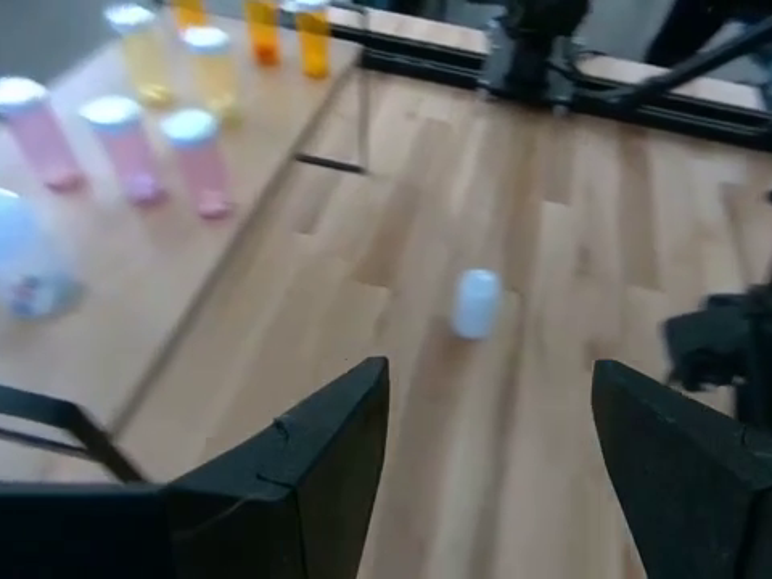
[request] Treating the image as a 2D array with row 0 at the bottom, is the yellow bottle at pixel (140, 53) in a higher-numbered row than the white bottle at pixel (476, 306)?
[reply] yes
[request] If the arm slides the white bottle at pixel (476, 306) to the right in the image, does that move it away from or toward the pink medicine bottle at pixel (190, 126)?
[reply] away from
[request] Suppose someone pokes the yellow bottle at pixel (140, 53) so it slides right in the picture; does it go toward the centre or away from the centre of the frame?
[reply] toward the centre
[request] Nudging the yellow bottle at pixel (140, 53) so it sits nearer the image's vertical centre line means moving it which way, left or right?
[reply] right
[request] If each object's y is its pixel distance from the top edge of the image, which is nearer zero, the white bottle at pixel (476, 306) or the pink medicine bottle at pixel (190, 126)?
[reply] the pink medicine bottle
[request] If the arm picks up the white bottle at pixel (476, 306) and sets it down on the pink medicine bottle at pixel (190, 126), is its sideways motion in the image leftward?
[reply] yes
